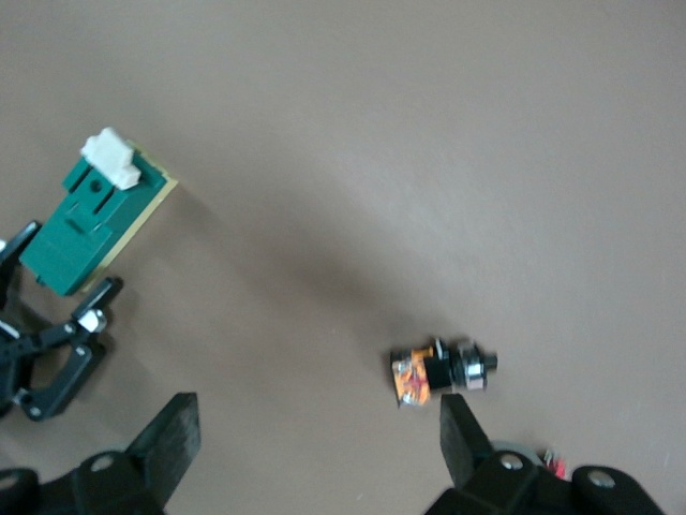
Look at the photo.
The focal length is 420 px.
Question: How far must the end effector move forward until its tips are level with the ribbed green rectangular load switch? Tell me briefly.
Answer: 12.9 cm or so.

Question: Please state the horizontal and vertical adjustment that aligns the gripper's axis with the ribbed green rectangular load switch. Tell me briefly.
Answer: It needs 14.5 cm left and 9.4 cm up.

